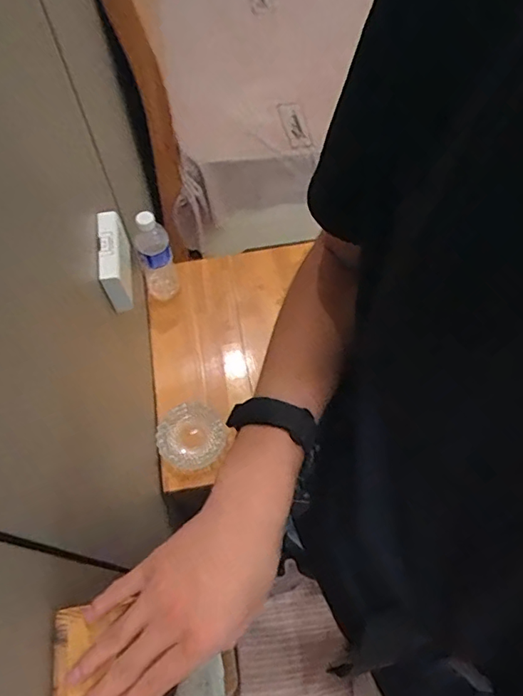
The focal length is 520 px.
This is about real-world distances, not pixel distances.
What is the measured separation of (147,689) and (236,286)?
2.788 ft

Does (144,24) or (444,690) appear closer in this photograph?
(444,690)

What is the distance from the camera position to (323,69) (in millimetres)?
1510

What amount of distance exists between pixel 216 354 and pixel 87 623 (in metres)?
0.72

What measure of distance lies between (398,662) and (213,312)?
31.45 inches

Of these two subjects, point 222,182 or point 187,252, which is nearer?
point 222,182

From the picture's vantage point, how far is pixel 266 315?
111.3 centimetres

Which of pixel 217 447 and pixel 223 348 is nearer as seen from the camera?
pixel 217 447

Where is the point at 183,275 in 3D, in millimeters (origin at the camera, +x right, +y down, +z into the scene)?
(-168, -156, 1116)

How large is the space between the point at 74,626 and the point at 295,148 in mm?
1277

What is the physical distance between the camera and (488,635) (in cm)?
27.7

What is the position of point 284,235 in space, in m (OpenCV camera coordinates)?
(0.077, -0.373, 1.721)

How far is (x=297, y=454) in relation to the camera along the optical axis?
37.1cm

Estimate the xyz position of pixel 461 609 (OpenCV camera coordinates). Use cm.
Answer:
(11.4, 14.9, 29.4)

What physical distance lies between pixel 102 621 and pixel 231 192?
1.24m

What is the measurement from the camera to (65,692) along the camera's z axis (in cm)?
36.1

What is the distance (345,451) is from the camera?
36.9 cm

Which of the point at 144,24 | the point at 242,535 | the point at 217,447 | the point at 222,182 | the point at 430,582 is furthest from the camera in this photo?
the point at 222,182

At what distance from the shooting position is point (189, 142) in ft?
4.48

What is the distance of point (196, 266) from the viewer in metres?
1.13

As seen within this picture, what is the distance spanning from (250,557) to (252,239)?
4.701 feet

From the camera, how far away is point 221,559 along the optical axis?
1.125 feet

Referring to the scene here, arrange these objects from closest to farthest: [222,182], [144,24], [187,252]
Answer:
[144,24], [222,182], [187,252]
